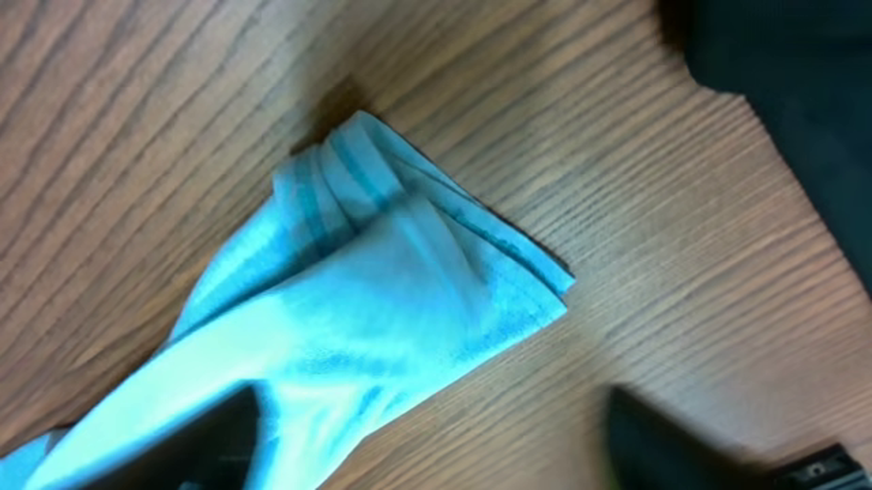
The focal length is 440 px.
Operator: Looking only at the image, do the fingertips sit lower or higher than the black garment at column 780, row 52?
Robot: Lower.
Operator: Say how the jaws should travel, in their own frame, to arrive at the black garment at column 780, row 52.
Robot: 4.3 in to the right, 2.7 in up, 3.2 in forward.
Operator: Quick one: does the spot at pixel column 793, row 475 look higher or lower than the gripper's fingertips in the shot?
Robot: Lower.
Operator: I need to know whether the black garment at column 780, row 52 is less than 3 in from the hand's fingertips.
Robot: No.
